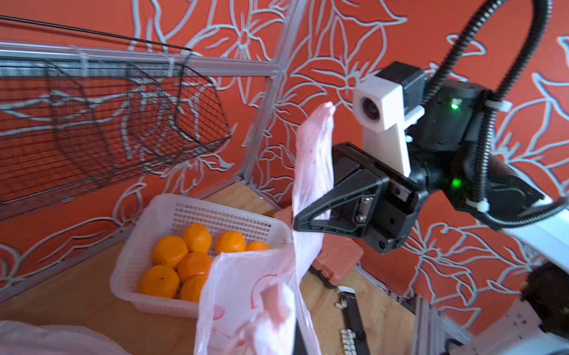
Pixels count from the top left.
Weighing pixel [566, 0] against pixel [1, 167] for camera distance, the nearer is pixel [1, 167].
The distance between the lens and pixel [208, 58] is 57 centimeters.
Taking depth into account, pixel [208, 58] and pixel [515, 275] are 93 centimeters apart.
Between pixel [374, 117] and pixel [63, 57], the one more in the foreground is pixel [374, 117].
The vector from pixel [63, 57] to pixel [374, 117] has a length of 40 centimeters.
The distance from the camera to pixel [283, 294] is 8 centimeters.
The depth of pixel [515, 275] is 67 centimeters.
